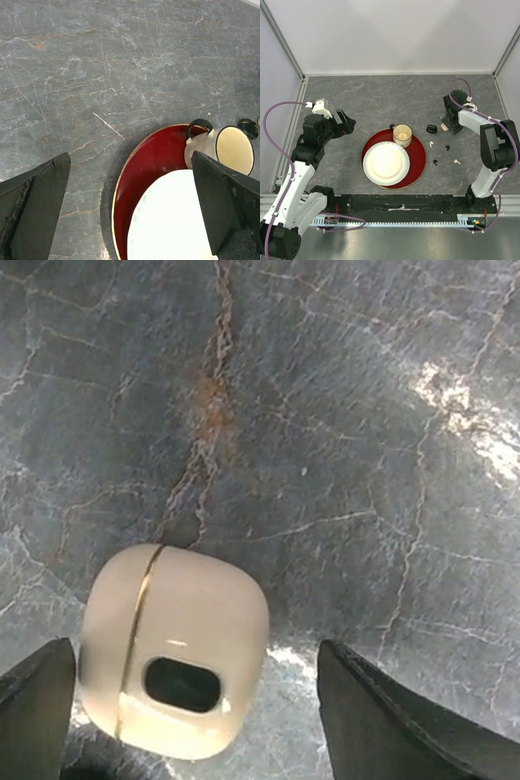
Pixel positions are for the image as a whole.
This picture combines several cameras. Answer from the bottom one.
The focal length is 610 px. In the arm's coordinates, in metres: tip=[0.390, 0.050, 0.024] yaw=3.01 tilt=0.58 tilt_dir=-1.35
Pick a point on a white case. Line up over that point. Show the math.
White case: at (175, 622)
Where the gripper would land: (195, 654)
Error right in the image: about -0.003 m
Error up in the image: about 0.012 m
Image right, in the arm's axes = (cos(yaw), sin(yaw)) = (cos(3.01), sin(3.01)) = (-0.991, 0.131)
Image up, in the arm's axes = (-sin(yaw), cos(yaw)) = (-0.131, -0.991)
Move = error right * image right + error up * image up = -0.003 * (-0.991, 0.131) + 0.012 * (-0.131, -0.991) = (0.001, -0.012) m
New position = tip + move = (0.390, 0.050) + (0.001, -0.012) = (0.391, 0.038) m
Length of the move = sqrt(0.001^2 + (-0.012)^2) = 0.012 m
Lined up before moving (within 0.02 m)? 0.012 < 0.02, so yes
